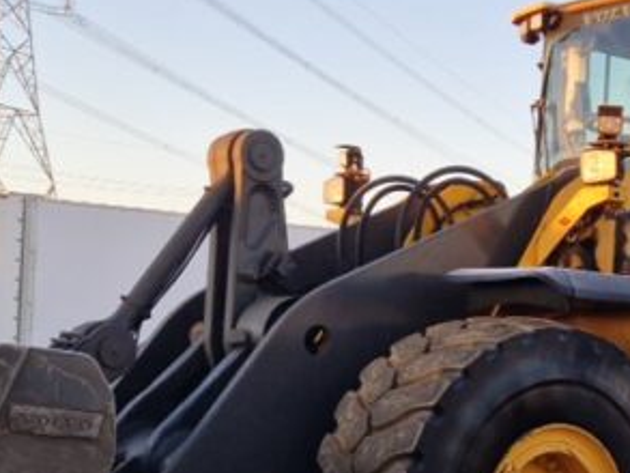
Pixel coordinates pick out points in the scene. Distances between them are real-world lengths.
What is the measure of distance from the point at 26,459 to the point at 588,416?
200 cm

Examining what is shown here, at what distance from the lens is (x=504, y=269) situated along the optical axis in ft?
16.7

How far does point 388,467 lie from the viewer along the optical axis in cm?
433

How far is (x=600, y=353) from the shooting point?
15.9ft

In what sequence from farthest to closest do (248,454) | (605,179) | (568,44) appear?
(568,44) → (605,179) → (248,454)

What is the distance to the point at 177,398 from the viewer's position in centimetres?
549

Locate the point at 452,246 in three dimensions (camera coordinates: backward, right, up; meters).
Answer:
(-5.42, 0.53, -0.04)

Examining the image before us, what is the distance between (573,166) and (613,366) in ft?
4.44

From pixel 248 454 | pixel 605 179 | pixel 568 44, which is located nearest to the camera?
pixel 248 454

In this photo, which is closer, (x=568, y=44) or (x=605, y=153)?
(x=605, y=153)

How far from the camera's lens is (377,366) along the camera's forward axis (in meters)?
4.62

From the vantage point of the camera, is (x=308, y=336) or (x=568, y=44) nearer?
(x=308, y=336)

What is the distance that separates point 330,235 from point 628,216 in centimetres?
139

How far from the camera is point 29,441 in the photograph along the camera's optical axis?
3.68 m

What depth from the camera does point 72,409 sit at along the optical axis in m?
3.76

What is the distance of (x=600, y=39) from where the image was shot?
6.48 metres

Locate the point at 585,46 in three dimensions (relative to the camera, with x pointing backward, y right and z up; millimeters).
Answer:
(-6555, 1245, 872)

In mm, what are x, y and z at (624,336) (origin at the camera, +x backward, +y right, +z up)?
(-5312, 1167, -376)

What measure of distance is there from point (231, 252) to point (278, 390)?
0.89 meters

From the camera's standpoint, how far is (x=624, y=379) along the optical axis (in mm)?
4882

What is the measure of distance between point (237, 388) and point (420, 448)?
2.21 feet

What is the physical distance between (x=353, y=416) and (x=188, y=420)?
0.67 meters
